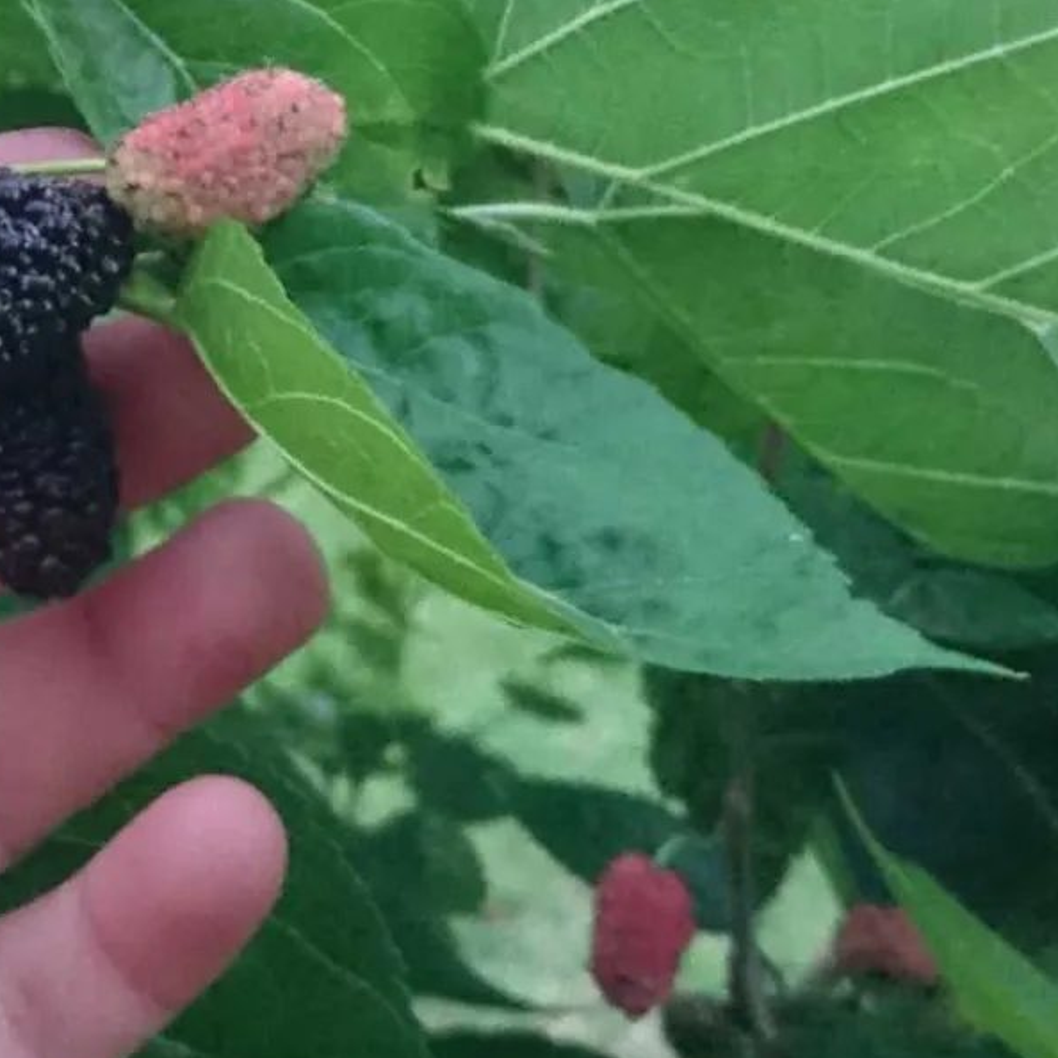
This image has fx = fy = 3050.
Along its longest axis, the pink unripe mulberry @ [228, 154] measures 2 cm.
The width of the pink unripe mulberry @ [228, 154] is 1 cm.
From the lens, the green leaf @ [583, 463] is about 22 cm away.
